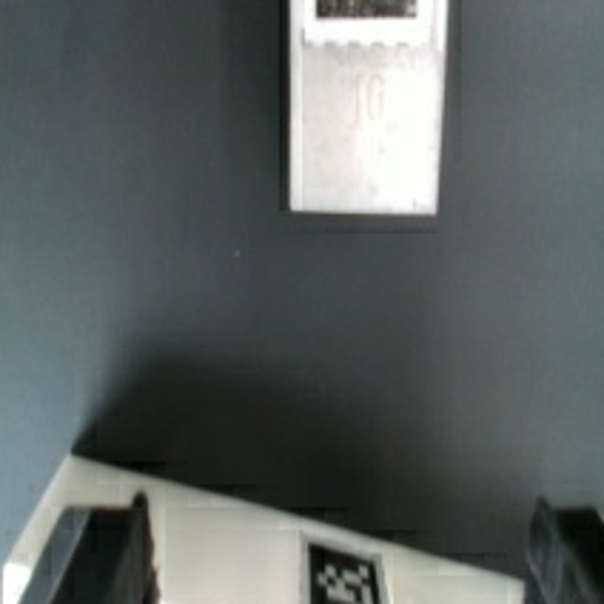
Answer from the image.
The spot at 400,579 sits 131 mm from the camera.
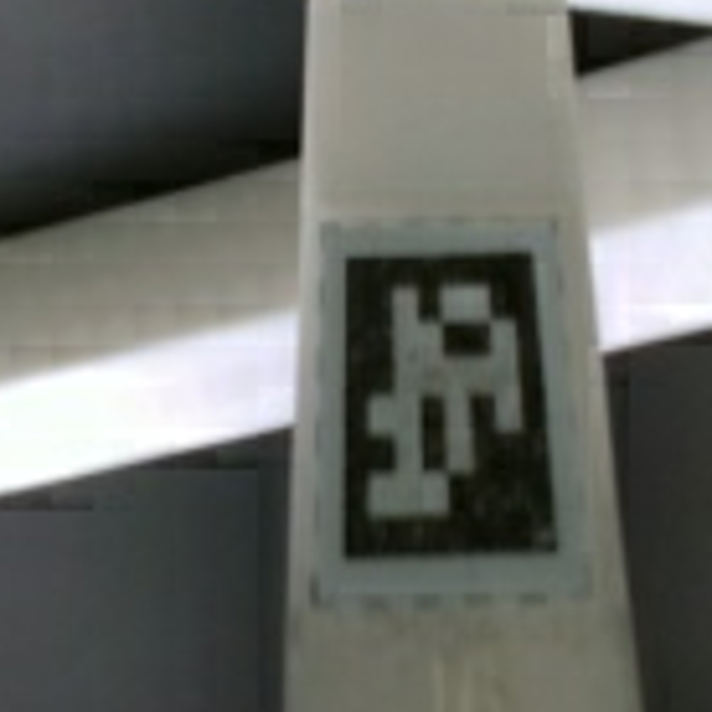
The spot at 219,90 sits 193 mm from the camera.
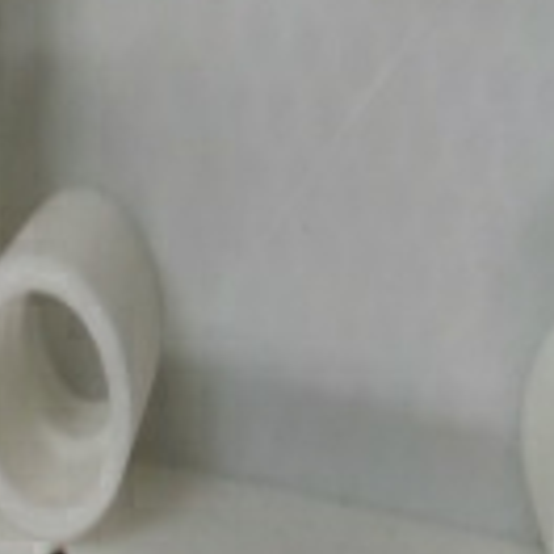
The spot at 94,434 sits 147 mm from the camera.
